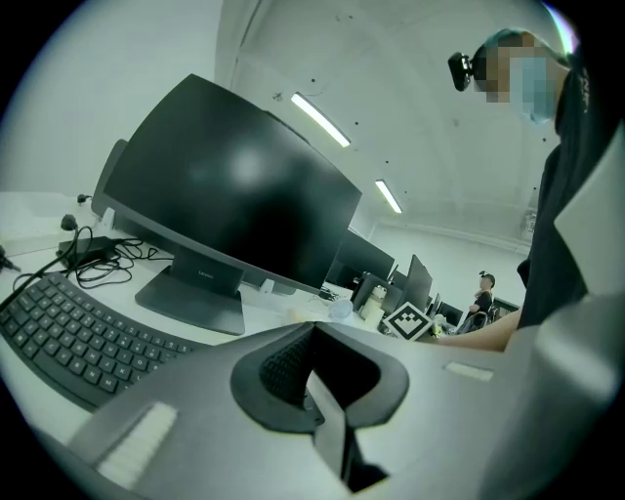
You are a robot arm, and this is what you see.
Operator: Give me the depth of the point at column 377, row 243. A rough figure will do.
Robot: 15 feet
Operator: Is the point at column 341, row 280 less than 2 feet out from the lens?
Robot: No
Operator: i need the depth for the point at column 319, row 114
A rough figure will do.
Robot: 6 feet
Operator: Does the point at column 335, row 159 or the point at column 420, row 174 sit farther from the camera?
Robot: The point at column 335, row 159
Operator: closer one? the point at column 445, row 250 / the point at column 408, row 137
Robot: The point at column 408, row 137
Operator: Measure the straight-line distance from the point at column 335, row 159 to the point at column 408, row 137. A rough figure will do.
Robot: 6 feet
